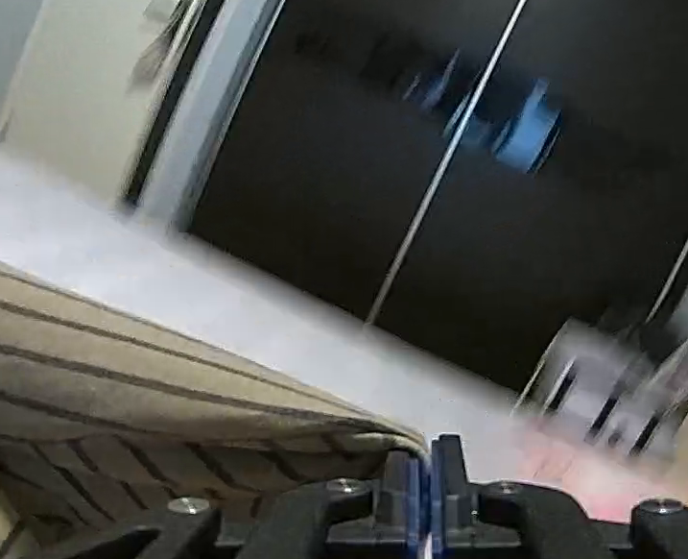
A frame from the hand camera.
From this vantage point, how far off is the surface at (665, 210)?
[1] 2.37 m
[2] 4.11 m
1
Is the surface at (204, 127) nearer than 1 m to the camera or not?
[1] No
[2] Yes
1
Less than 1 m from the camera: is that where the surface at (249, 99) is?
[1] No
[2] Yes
1
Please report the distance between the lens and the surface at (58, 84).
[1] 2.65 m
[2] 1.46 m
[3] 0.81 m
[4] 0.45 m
1
